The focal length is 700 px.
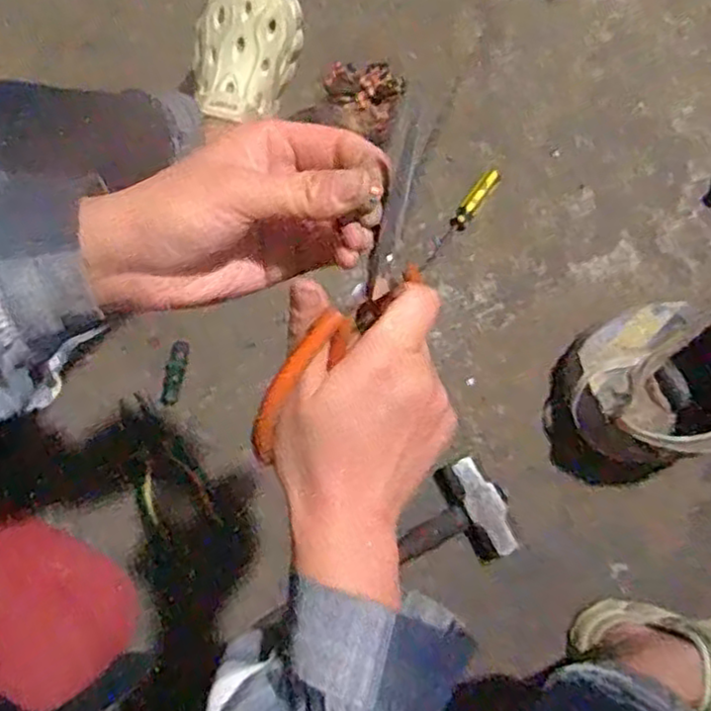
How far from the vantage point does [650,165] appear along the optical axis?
0.838 m

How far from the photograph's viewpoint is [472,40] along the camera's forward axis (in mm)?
864

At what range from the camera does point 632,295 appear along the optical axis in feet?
2.669

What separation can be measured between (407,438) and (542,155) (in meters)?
0.609

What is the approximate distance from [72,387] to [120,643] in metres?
0.290

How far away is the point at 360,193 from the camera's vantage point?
0.923 ft

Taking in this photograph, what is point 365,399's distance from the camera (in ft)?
1.083

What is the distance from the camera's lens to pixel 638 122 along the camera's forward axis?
84.7cm

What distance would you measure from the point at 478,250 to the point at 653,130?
0.858ft

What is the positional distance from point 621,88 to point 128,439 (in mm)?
726

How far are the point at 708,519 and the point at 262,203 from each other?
67.1cm

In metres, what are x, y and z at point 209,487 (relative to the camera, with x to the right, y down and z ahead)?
(-0.164, 0.146, 0.787)

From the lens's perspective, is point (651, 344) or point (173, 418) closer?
point (651, 344)

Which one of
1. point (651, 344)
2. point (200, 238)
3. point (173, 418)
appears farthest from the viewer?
point (173, 418)

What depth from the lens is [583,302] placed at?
0.816 meters

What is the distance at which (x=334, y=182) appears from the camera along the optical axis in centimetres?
28.4

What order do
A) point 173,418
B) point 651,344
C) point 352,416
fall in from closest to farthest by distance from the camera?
1. point 352,416
2. point 651,344
3. point 173,418

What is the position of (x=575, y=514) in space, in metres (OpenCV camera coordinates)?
(0.234, 0.169, 0.778)

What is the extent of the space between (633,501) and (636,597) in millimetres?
95

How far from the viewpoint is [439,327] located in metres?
0.815

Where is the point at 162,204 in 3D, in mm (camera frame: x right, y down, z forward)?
(-82, -64, 289)
